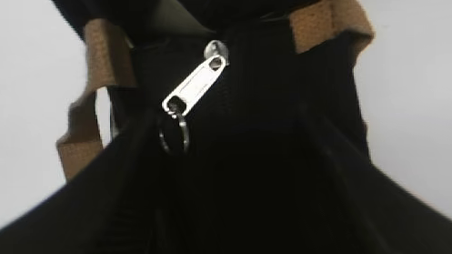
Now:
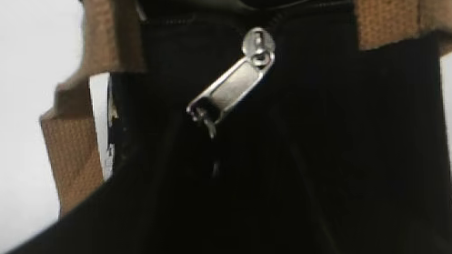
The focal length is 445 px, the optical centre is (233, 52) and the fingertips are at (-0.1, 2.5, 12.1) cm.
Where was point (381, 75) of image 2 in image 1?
[312, 67]
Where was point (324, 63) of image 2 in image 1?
[269, 62]
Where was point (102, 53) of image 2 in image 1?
[101, 72]
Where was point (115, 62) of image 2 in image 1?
[111, 78]
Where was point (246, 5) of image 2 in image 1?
[208, 29]
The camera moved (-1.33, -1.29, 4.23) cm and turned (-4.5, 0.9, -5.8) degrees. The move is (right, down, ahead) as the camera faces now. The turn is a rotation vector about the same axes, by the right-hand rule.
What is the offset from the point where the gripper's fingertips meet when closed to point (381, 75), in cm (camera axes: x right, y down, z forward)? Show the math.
Match in image 1: (312, 67)
Lens distortion: small
Without the rotation = (312, 67) rotated by (4.5, -0.9, 5.8) degrees = (305, 40)
Shift in x = 305 - 381 = -76 px
Pixels from centre = 305 - 233 = 72 px
Depth = (focal length * move right - pixels from centre * move ahead) / shift = (445 * (-1.33) - 72 * 4.23) / (-76) = (-591.85 - 304.56) / (-76) = -896.41 / (-76) = 11.8 cm
Right of the camera = (x - centre x) * depth / focal length = (381 - 233) * 11.8 / 445 = 3.9 cm
Down from the camera = (y - centre y) * depth / focal length = (75 - 52) * 11.8 / 445 = 0.6 cm
From the fingertips = (right, down, depth) - fingertips = (3.9, 0.6, 11.8) - (-0.1, 2.5, 12.1) = (4.0, -1.9, -0.3) cm
Between the fingers? no
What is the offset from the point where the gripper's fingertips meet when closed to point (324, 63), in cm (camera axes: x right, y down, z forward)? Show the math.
Match in image 1: (269, 62)
Lens distortion: small
Without the rotation = (269, 62) rotated by (4.5, -0.9, 5.8) degrees = (263, 30)
Shift in x = 263 - 324 = -61 px
Pixels from centre = 263 - 233 = 30 px
Depth = (focal length * move right - pixels from centre * move ahead) / shift = (445 * (-1.33) - 30 * 4.23) / (-61) = (-591.85 - 126.9) / (-61) = -718.75 / (-61) = 11.8 cm
Right of the camera = (x - centre x) * depth / focal length = (324 - 233) * 11.8 / 445 = 2.4 cm
Down from the camera = (y - centre y) * depth / focal length = (63 - 52) * 11.8 / 445 = 0.3 cm
From the fingertips = (right, down, depth) - fingertips = (2.4, 0.3, 11.8) - (-0.1, 2.5, 12.1) = (2.5, -2.2, -0.3) cm
Between the fingers? no
